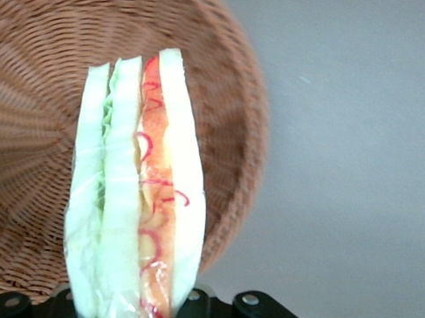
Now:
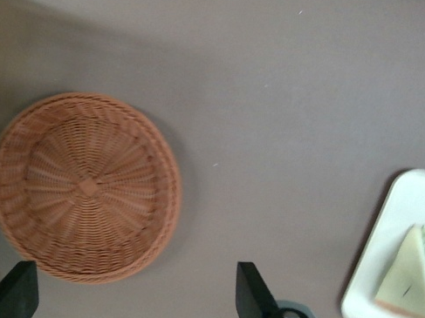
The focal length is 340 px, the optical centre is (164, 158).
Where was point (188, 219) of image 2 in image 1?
[263, 182]
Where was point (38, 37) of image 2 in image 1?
out of view
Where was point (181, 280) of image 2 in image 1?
hidden
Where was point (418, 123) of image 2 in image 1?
out of view
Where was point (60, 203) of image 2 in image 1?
[34, 170]
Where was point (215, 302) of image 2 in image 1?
out of view
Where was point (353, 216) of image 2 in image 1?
out of view
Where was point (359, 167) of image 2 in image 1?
out of view
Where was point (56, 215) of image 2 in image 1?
[27, 194]
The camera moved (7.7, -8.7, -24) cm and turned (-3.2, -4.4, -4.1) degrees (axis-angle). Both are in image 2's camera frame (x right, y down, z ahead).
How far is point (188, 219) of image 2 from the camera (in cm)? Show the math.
Same point in image 1: (263, 182)
Lens distortion: small
With the camera's turn undone = (263, 182) rotated by (3.2, 4.4, 4.1) degrees = (290, 171)
Parallax in x = 290 - 188 = 102 px
Pixels from centre = 290 - 164 = 126 px
Depth = (focal length · move right - pixels from centre · move ahead) / parallax = (340 · 7.7 - 126 · (-24)) / 102 = (2618 - (-3024)) / 102 = 5642 / 102 = 55.3 cm
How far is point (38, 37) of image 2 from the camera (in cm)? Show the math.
Same point in image 1: out of view, so can't triangulate
Depth ≈ 52.8 cm
